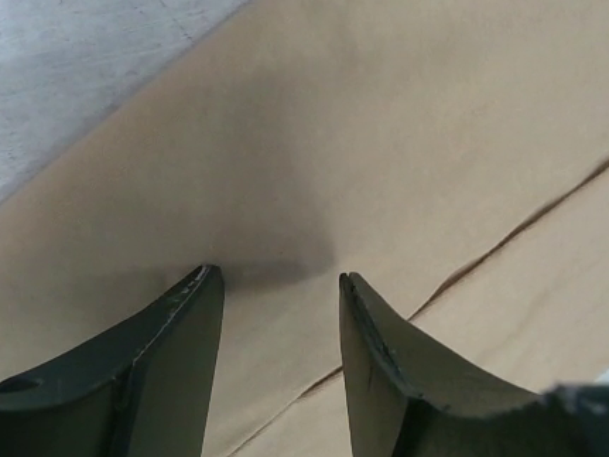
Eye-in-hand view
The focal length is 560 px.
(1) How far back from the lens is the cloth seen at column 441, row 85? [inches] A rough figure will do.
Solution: about 6 in
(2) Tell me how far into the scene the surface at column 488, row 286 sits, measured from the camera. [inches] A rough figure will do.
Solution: about 8 in
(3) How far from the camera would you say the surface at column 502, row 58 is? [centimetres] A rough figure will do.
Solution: about 16 cm
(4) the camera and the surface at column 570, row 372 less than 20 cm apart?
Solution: nope
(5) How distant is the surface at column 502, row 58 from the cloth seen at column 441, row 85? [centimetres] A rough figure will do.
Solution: about 2 cm
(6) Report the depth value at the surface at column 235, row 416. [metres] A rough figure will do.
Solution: about 0.19 m
